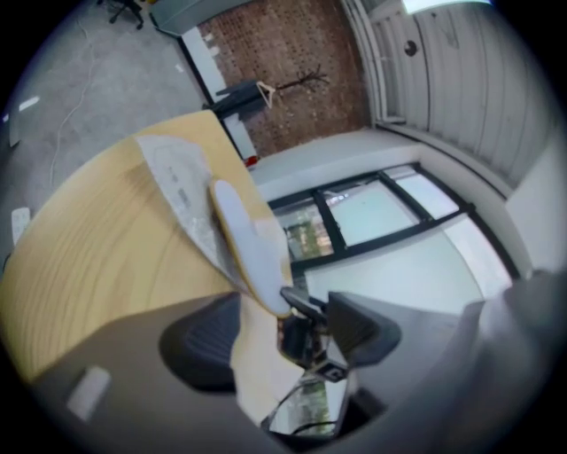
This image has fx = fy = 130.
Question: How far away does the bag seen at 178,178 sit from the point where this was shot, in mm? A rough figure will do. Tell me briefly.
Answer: 143 mm or so.

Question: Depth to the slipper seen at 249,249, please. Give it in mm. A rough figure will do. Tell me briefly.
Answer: About 217 mm.

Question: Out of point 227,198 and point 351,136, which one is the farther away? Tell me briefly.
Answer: Point 351,136, I'd say.

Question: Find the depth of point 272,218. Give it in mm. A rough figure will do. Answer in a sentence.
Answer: The depth is 566 mm.

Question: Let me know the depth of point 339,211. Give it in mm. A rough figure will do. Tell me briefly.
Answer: Close to 1400 mm.

